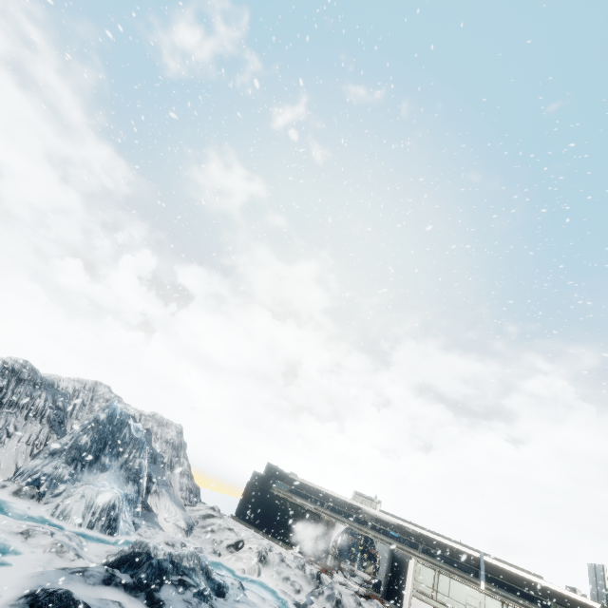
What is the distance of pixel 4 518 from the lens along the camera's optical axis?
454 inches

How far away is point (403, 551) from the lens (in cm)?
2070

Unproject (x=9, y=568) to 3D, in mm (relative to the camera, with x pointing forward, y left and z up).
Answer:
(8969, 8702, -7806)

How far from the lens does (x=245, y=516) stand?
25406 mm

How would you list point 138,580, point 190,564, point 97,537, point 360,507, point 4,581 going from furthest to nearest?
point 360,507 > point 97,537 > point 190,564 > point 138,580 > point 4,581

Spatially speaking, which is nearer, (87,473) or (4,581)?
(4,581)

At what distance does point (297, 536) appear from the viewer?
23.2 metres

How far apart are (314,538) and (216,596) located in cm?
1258

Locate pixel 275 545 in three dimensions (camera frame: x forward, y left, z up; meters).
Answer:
(22.31, 2.06, -17.75)

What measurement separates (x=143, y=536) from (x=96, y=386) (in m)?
13.3

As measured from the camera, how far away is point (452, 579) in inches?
740

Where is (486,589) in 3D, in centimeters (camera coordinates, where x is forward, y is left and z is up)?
(1830, -1101, -1718)

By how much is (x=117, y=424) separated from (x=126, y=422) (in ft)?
2.63

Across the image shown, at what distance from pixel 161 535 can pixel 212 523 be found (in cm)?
533

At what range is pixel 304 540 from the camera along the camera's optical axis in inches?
901

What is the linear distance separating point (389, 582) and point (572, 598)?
10.9 metres

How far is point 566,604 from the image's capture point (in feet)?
59.2

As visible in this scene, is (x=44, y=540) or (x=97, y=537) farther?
(x=97, y=537)

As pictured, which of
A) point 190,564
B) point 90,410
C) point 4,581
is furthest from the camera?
point 90,410

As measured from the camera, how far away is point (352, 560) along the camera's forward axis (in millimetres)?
26531

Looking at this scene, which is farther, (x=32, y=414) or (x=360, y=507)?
(x=360, y=507)

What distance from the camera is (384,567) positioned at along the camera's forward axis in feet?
66.0

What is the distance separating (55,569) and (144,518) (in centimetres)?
985
